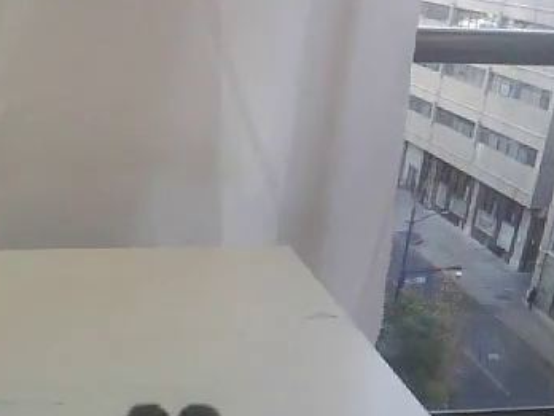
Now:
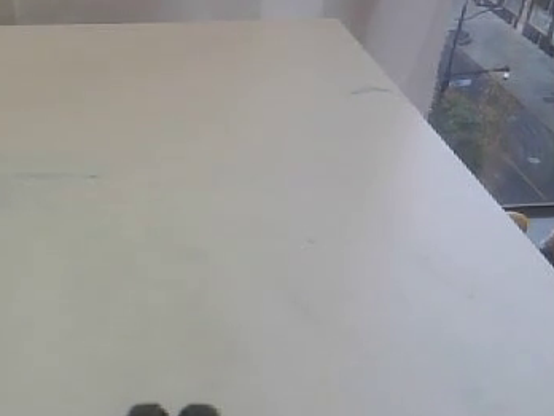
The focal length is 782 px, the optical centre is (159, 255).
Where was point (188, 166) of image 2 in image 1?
[151, 390]
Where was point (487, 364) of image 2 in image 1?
out of view
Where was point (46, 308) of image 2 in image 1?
out of view
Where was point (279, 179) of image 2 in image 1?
[238, 403]
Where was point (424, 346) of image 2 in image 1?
out of view
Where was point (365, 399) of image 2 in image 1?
out of view
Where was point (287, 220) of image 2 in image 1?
out of view
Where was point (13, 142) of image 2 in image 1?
out of view
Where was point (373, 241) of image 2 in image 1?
out of view
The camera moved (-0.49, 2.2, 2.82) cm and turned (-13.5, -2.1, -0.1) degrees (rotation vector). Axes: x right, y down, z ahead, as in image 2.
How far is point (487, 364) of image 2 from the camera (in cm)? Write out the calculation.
Same point in image 1: out of view, so can't triangulate
Depth ≈ 35.8 cm
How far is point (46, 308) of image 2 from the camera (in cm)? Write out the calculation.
Same point in image 1: out of view, so can't triangulate
Depth ≈ 38.3 cm
